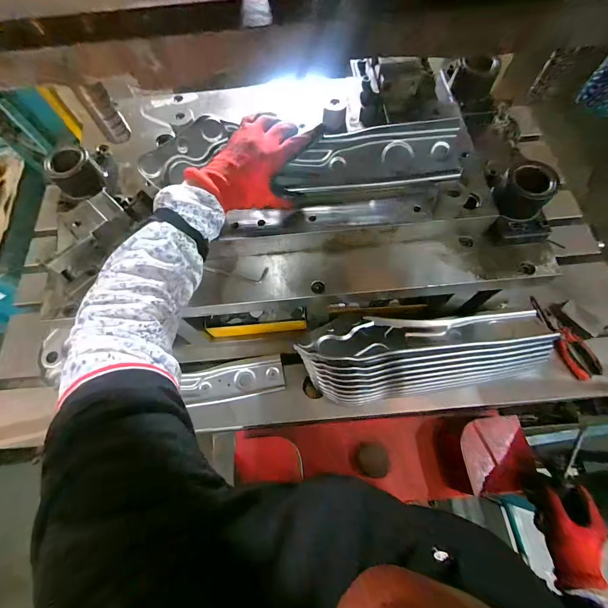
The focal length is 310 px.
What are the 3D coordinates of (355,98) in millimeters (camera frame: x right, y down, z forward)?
(89, -356, 543)

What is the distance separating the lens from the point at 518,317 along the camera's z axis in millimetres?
550

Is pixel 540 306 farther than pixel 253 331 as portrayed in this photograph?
Yes

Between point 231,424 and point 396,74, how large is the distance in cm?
69.3

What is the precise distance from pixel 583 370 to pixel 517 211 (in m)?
0.375

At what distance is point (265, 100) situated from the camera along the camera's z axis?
0.650 meters

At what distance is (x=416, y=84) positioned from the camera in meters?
0.524

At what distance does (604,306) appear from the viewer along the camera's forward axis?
88.3 cm

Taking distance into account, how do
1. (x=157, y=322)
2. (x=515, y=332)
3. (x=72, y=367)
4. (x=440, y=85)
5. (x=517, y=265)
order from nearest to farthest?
(x=72, y=367), (x=157, y=322), (x=517, y=265), (x=515, y=332), (x=440, y=85)

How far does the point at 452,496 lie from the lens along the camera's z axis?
559mm

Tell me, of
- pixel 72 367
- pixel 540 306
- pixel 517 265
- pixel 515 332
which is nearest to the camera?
pixel 72 367

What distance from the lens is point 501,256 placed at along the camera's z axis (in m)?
0.487

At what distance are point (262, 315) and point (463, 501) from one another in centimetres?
49.8

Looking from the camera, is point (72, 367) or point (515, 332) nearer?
point (72, 367)

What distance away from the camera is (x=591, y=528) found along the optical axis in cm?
41.2

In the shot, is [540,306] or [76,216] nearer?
[76,216]

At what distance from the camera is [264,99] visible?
0.651 m

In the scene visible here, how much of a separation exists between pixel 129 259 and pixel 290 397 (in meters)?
0.433

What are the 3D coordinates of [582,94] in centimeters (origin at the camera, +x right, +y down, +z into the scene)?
(30.6, -22.9, 34.3)

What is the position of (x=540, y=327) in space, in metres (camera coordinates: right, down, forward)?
(0.411, 0.041, 0.536)

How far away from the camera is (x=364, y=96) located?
547mm

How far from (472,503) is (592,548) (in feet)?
0.519

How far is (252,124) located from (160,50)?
0.576 ft
